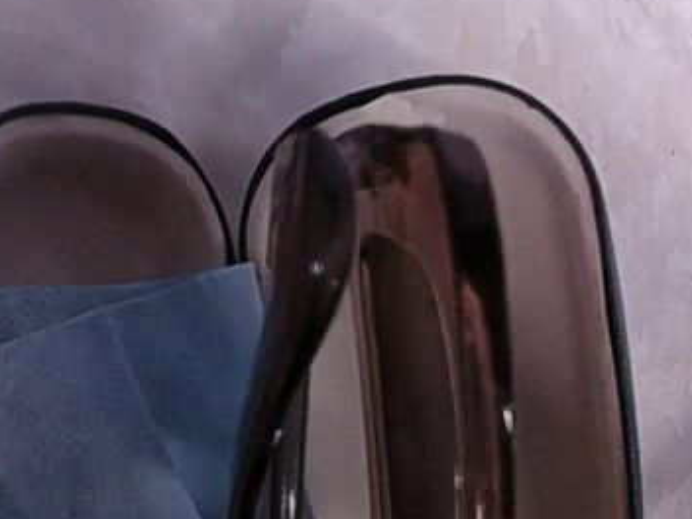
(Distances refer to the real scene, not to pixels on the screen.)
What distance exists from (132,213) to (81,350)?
0.03 meters

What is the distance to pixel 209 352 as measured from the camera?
0.349ft

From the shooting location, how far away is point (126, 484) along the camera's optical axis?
9.3 centimetres

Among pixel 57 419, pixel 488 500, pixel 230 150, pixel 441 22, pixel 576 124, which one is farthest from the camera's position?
pixel 576 124

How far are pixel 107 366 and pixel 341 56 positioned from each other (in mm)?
83

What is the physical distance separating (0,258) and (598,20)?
0.612 ft

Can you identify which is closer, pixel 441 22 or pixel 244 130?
pixel 244 130

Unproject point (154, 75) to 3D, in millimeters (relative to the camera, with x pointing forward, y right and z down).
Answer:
(121, -35, -34)

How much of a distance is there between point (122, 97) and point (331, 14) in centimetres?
5.2

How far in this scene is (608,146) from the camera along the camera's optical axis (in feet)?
0.65

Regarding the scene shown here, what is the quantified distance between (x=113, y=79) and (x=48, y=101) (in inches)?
0.50

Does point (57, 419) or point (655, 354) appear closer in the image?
point (57, 419)

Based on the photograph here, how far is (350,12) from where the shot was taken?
14.8 cm

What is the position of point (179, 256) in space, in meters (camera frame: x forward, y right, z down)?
(0.117, -0.028, -0.001)

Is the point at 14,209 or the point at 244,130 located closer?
the point at 14,209

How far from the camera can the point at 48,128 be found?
106 millimetres

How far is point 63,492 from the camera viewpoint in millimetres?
88

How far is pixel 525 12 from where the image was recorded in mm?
183

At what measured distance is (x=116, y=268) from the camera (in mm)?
111

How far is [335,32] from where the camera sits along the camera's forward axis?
0.14 meters

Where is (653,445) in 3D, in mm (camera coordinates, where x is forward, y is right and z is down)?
(198, 97, 57)

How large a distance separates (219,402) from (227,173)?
4.4 centimetres

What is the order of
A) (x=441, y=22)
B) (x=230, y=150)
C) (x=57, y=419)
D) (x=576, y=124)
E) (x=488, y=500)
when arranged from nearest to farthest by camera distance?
(x=488, y=500) < (x=57, y=419) < (x=230, y=150) < (x=441, y=22) < (x=576, y=124)
